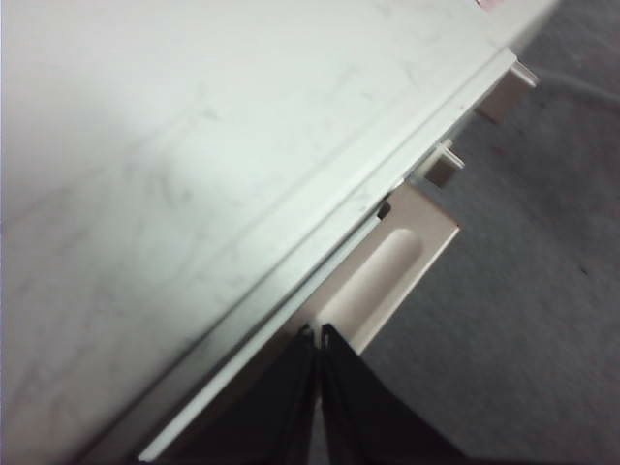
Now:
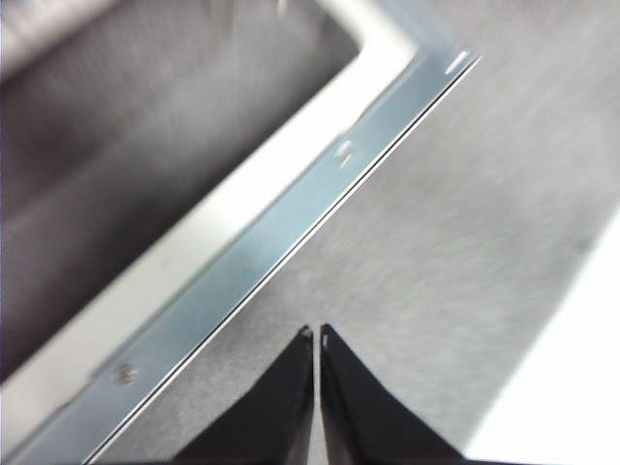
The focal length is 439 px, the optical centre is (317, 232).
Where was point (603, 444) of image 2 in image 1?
out of view
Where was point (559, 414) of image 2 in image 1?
out of view
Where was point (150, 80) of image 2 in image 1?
hidden
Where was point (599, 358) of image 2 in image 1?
out of view
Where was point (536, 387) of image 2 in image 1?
out of view
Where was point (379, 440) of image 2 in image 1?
on the gripper
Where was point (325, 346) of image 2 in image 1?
on the gripper
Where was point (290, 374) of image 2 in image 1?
on the gripper
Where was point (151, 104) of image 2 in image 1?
hidden
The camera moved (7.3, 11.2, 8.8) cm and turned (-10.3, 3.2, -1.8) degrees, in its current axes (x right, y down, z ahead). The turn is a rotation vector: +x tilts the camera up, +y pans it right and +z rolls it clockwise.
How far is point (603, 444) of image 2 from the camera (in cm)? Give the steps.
Match in image 1: out of view, so can't triangulate
Depth ~ 24.4 cm
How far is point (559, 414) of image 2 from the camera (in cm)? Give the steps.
Match in image 1: out of view, so can't triangulate
Depth ~ 24.4 cm
